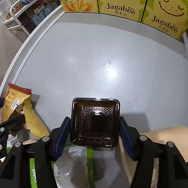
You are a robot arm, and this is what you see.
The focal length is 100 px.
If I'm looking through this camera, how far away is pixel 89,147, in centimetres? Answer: 11.1 cm
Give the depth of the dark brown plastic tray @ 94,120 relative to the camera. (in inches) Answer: 4.3 in
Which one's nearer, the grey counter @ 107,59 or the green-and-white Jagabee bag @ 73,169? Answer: the green-and-white Jagabee bag
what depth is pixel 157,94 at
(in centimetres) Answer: 12.8 cm
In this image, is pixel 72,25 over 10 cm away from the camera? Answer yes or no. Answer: yes
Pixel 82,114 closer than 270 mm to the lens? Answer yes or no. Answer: yes
